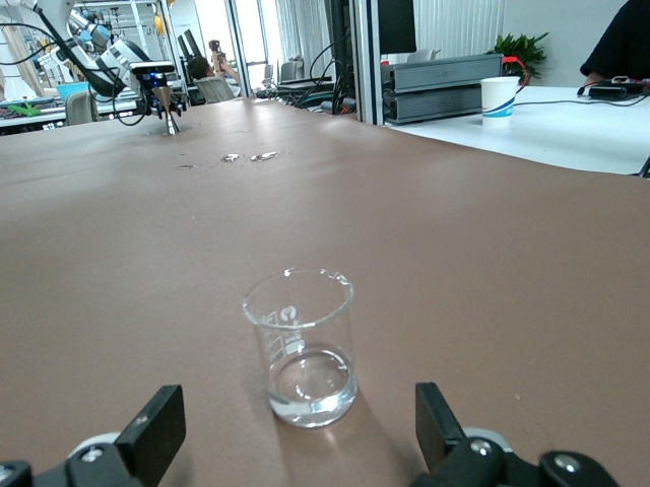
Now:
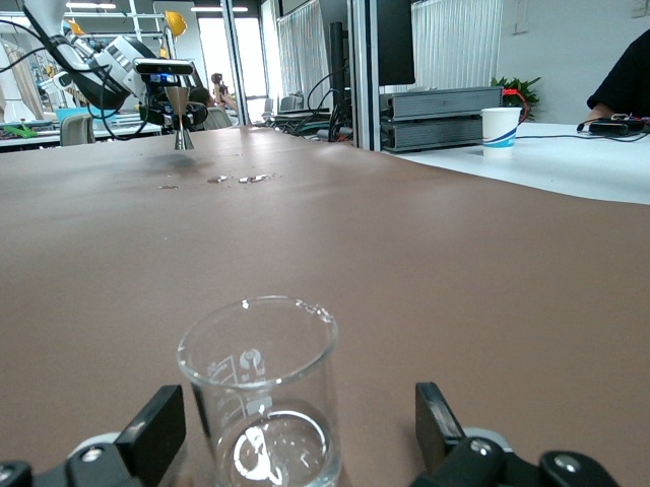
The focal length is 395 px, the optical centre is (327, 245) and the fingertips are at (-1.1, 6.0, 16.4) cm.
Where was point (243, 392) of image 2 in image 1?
[286, 333]
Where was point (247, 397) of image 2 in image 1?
[286, 340]
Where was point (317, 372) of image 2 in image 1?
[340, 322]
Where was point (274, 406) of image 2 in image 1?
[306, 347]
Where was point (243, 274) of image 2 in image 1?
[261, 250]
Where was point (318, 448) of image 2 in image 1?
[340, 375]
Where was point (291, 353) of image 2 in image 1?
[318, 308]
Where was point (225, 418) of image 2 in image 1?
[272, 356]
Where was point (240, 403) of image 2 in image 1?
[281, 345]
